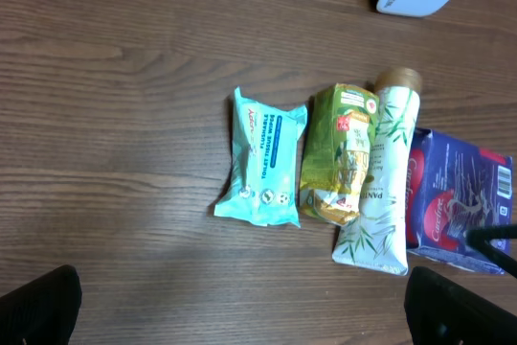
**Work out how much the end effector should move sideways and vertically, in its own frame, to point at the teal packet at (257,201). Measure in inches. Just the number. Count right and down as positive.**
[0.7, 2.9]

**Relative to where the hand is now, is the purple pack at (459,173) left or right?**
right

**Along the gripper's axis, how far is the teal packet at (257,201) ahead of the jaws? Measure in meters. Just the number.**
0.172

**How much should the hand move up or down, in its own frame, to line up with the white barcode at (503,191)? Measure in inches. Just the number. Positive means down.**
3.3

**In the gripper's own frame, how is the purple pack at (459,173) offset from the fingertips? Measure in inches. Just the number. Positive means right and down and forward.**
[8.7, 2.5, 8.1]

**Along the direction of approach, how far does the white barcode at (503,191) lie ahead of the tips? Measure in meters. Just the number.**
0.209

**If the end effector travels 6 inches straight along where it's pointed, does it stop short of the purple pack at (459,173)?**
yes

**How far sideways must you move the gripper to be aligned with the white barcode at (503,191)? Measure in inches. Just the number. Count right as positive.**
10.9

